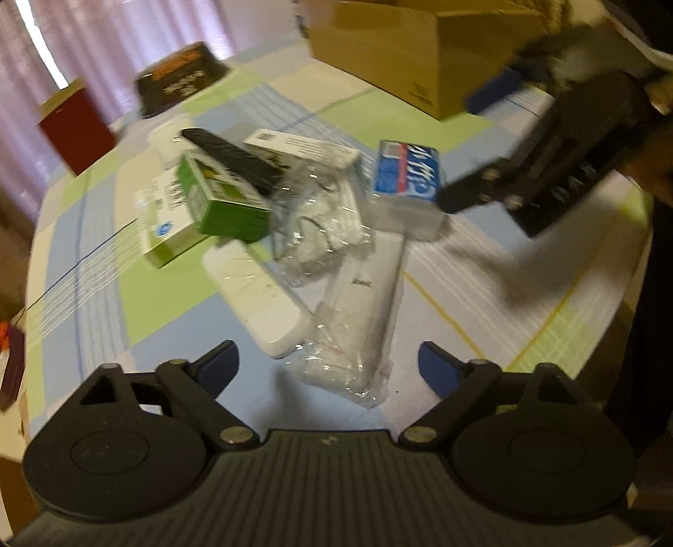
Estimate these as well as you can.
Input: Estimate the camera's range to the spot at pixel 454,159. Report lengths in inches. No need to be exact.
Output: 11 in.
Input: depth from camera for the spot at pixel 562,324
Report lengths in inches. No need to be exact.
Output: 7 in.
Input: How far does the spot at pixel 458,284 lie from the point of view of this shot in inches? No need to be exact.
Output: 8 in.
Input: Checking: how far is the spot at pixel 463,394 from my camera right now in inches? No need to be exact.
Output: 3 in.
